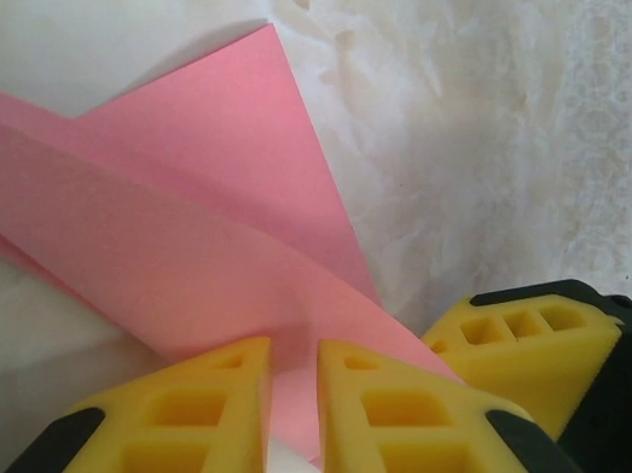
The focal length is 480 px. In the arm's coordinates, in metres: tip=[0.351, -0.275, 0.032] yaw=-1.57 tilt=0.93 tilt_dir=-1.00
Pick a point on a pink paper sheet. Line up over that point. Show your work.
Pink paper sheet: pixel (191, 208)
Spot straight below the gripper: (278, 354)
Gap right in the picture ~ -0.020 m
Gap up in the picture ~ 0.030 m
Picture right, in the arm's axes = (cos(yaw), sin(yaw)) = (cos(-1.57), sin(-1.57)) = (0.001, -1.000)
Picture up, in the arm's axes = (-sin(yaw), cos(yaw)) = (1.000, 0.001)
Move = gap right * picture right + gap up * picture up = -0.020 * (0.001, -1.000) + 0.030 * (1.000, 0.001) = (0.030, 0.020) m
New position = tip + move = (0.351, -0.275) + (0.030, 0.020) = (0.381, -0.255) m
Length of the move = sqrt(0.030**2 + 0.020**2) = 0.036 m
Lined up to begin with (within 0.02 m)? 0.036 >= 0.02, so no
